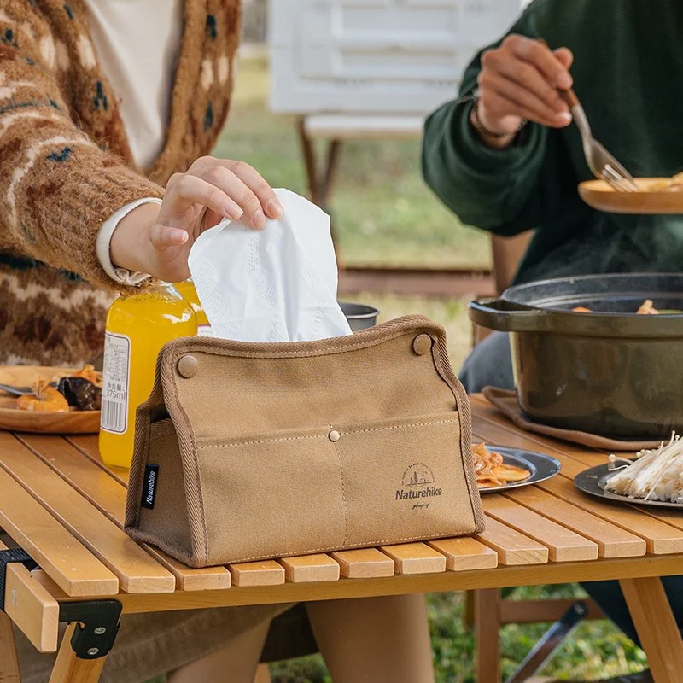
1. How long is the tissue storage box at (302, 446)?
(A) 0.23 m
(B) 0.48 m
A
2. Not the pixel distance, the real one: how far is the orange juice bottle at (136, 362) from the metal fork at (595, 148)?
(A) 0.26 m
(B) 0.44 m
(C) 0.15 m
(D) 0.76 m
D
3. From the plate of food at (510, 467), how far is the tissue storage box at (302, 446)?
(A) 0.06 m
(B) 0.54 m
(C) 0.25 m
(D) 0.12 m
C
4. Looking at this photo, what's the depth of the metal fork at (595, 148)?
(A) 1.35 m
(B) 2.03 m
B
